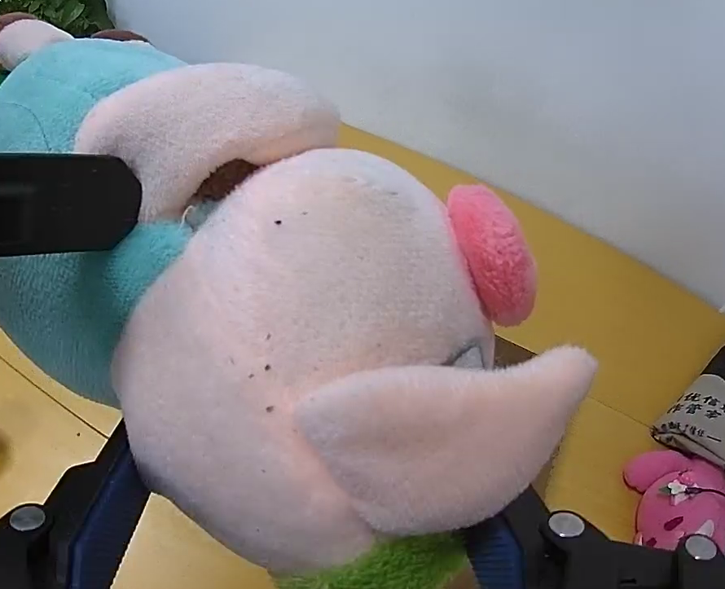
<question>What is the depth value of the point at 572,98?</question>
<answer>Somewhere near 811 mm.</answer>
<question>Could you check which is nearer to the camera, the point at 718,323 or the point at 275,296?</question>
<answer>The point at 275,296.</answer>
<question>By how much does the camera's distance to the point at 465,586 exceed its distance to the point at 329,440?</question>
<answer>Looks like 484 mm.</answer>
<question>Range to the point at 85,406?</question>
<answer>Its depth is about 582 mm.</answer>
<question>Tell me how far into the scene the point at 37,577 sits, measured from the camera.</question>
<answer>Close to 57 mm.</answer>
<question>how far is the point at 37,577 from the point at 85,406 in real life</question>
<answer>Around 622 mm, point to point.</answer>
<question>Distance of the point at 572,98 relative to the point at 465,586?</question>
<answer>roughly 812 mm</answer>
